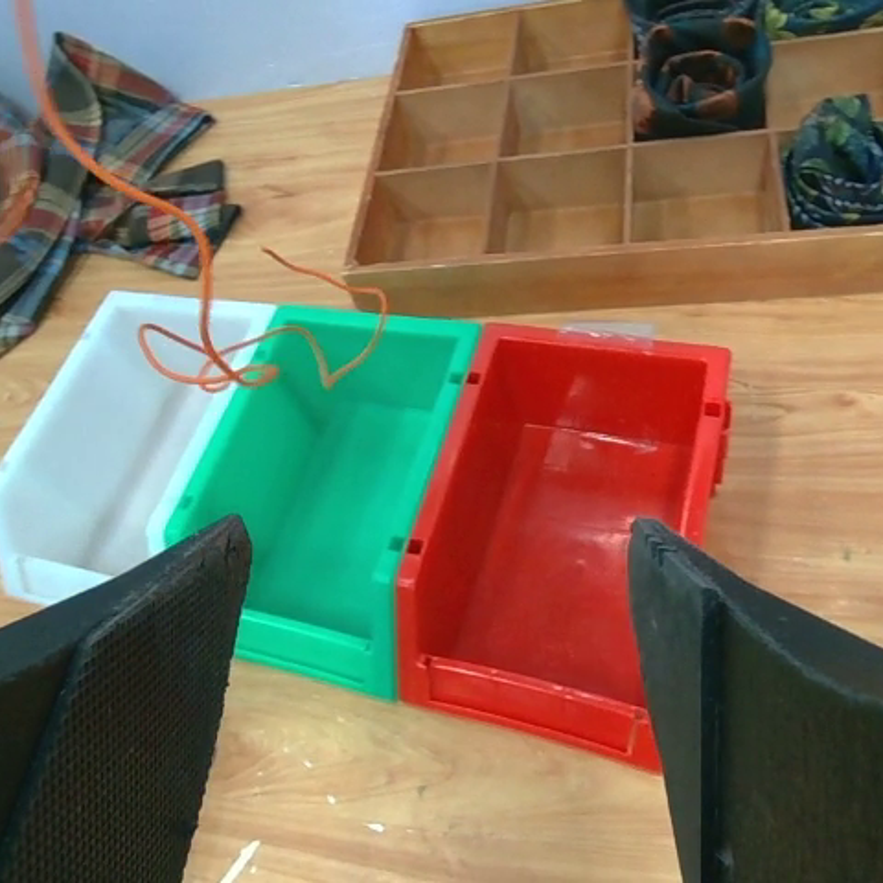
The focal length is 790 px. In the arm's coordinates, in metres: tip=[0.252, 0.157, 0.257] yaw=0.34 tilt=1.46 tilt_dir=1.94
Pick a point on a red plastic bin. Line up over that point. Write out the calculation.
Red plastic bin: pixel (584, 449)
Spot straight below the gripper: (585, 785)
Gap right in the image ~ 0.012 m
Gap up in the image ~ 0.170 m
Image right, in the arm's axes = (cos(yaw), sin(yaw)) = (cos(0.34), sin(0.34)) = (0.943, 0.333)
Image up, in the arm's axes = (-sin(yaw), cos(yaw)) = (-0.333, 0.943)
Move = gap right * image right + gap up * image up = 0.012 * (0.943, 0.333) + 0.170 * (-0.333, 0.943) = (-0.045, 0.164) m
Goal = tip + move = (0.252, 0.157) + (-0.045, 0.164) = (0.207, 0.321) m
Distance to move = sqrt((-0.045)**2 + 0.164**2) = 0.170 m
Lined up before the move (within 0.02 m)? 0.170 >= 0.02, so no
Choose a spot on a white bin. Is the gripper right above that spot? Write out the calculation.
White bin: pixel (91, 477)
Spot straight below the gripper: (585, 785)
Gap right in the image ~ -0.279 m
Gap up in the image ~ 0.175 m
Image right, in the arm's axes = (cos(yaw), sin(yaw)) = (cos(0.34), sin(0.34)) = (0.943, 0.333)
Image up, in the arm's axes = (-sin(yaw), cos(yaw)) = (-0.333, 0.943)
Move = gap right * image right + gap up * image up = -0.279 * (0.943, 0.333) + 0.175 * (-0.333, 0.943) = (-0.321, 0.072) m
Goal = tip + move = (0.252, 0.157) + (-0.321, 0.072) = (-0.069, 0.229) m
Distance to move = sqrt((-0.321)**2 + 0.072**2) = 0.329 m
Lined up (within 0.02 m)? 0.329 >= 0.02, so no
